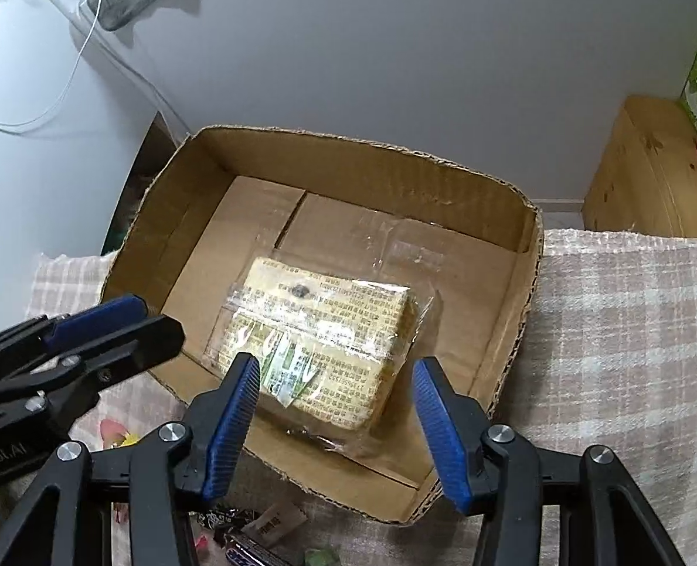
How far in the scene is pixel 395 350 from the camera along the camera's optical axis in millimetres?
177

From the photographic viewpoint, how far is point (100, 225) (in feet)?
1.765

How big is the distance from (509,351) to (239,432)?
0.354 ft

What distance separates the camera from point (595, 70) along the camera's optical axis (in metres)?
0.437

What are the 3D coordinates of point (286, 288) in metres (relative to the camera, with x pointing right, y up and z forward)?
(-0.035, -0.003, 0.205)

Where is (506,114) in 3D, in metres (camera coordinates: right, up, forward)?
(0.309, 0.321, 0.595)

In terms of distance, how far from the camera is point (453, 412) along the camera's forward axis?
8.8cm

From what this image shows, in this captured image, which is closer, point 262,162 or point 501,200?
point 501,200

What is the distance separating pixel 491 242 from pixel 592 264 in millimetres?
71

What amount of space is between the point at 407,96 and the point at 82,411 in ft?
2.185

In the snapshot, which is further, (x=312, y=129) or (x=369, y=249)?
(x=312, y=129)

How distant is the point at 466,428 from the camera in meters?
0.082

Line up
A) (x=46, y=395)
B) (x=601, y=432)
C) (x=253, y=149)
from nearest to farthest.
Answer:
(x=46, y=395) → (x=601, y=432) → (x=253, y=149)

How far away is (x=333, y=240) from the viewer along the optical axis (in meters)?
0.247

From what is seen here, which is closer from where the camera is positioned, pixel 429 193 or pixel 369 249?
pixel 429 193

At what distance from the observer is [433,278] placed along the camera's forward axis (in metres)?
0.215

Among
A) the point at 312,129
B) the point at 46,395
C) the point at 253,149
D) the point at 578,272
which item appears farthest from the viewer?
the point at 312,129

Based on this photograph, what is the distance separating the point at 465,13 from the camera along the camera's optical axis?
0.408 meters

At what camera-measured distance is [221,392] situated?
93 mm

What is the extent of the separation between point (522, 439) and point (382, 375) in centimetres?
10.3

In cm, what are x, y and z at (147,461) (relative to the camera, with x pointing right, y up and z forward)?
(-4.3, -3.9, 6.2)

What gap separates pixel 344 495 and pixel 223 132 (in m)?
0.248

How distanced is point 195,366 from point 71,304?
232 millimetres
